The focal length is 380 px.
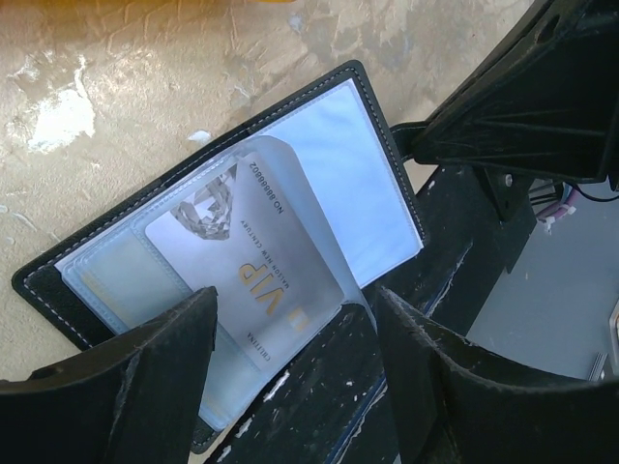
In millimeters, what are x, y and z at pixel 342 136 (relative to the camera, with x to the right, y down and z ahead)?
(12, -45, 172)

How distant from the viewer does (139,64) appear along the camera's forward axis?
0.139m

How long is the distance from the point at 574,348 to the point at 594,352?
2.82 inches

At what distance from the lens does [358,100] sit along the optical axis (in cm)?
17.2

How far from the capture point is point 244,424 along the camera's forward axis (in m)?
0.175

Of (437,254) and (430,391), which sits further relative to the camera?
(437,254)

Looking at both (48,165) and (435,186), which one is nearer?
(48,165)

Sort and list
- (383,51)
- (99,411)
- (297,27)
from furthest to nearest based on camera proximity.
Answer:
(383,51) → (297,27) → (99,411)

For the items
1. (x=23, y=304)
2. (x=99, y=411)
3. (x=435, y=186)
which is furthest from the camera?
(x=435, y=186)

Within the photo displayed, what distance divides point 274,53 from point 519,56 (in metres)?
0.103

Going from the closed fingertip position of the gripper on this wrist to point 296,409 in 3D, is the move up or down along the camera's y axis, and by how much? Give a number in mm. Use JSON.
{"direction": "down", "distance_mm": 65}

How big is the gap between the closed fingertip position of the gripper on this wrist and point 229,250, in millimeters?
32

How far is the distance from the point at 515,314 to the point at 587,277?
0.175 m

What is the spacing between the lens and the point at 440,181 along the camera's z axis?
0.255 meters

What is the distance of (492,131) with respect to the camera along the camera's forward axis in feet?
0.546

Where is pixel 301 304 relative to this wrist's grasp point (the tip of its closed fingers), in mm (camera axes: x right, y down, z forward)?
(2, 8, 26)

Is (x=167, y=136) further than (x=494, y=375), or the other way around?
(x=167, y=136)

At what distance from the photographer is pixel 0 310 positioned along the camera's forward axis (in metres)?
0.119

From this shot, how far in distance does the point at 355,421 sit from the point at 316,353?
53mm

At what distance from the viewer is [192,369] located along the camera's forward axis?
117mm

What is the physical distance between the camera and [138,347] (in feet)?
0.285

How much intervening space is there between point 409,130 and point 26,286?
172 mm

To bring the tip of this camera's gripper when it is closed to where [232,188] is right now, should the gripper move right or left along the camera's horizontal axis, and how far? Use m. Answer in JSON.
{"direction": "left", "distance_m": 0.025}

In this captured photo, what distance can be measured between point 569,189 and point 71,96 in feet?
1.303

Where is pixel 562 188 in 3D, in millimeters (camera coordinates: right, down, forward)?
(231, -43, 349)

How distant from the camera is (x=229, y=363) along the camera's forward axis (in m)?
0.158

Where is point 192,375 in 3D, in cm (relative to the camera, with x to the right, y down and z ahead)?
(-3.8, 4.4, 11.7)
